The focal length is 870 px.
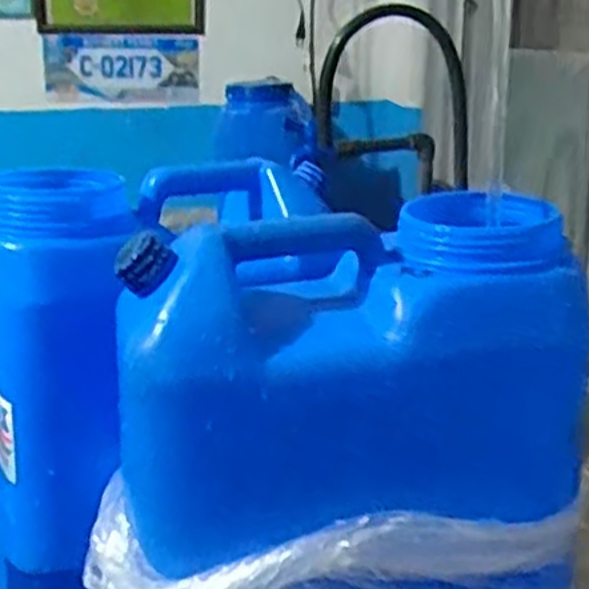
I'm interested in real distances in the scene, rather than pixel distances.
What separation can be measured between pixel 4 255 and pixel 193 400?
0.222 metres

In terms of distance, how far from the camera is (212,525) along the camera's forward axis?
0.572m

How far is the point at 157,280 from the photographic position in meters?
0.563

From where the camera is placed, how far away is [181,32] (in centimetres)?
170.4

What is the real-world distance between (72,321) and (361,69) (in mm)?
1212

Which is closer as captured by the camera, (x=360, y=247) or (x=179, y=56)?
(x=360, y=247)

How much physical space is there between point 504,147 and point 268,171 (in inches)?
28.17

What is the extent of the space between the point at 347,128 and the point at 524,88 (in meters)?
0.484

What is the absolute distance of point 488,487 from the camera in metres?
0.587

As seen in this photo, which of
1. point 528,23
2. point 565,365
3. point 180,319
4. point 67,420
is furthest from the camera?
point 528,23

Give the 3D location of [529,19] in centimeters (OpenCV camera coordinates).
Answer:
(43.6, -51.1, 160.5)

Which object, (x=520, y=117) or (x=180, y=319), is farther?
(x=520, y=117)

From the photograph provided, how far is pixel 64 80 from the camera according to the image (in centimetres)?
169.8

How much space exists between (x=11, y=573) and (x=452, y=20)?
4.168ft

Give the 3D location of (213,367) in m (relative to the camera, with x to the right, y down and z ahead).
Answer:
(-0.050, 0.045, 0.540)

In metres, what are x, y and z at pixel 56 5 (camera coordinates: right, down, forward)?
(-0.452, -0.549, 1.633)

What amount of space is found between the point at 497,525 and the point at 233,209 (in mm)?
370

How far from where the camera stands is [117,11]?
167.5 centimetres

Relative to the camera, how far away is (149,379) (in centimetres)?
54.1

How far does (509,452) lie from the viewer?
1.927ft

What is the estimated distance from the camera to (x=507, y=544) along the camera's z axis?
59.9cm

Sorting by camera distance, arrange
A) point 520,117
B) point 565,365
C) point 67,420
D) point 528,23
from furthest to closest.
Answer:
point 528,23 → point 520,117 → point 67,420 → point 565,365

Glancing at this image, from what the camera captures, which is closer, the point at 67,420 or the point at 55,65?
the point at 67,420
